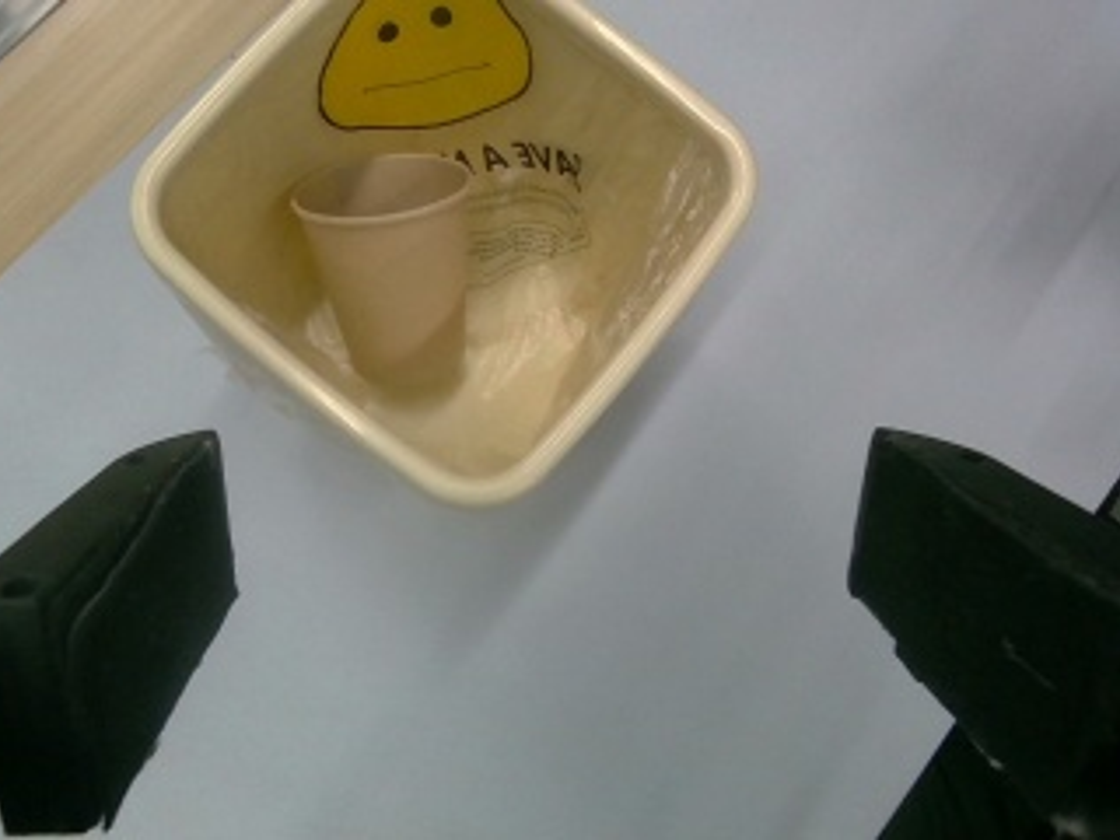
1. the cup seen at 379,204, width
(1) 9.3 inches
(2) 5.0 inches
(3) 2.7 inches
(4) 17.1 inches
3
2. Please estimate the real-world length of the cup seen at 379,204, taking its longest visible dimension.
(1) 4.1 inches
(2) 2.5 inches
1
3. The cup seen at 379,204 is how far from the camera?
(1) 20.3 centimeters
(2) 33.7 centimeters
2
